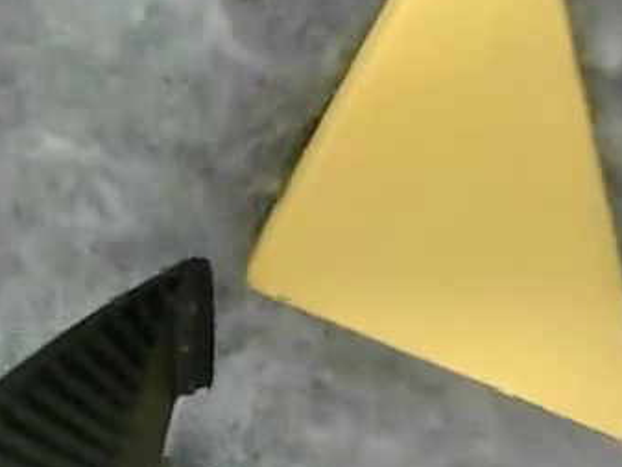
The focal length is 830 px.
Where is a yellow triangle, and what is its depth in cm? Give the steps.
Position in the image: (469, 155)
Opposite edges: (282, 189), (590, 123)
Apparent size = √((590 - 282)² + (189 - 123)²) = 315 px
True size ≈ 4.3 cm
Distance from the camera = focal length · true size / apparent size = 830 · 4.3 / 315 = 11.3 cm
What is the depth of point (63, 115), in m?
0.118
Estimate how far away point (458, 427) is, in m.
0.139
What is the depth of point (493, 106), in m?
0.110
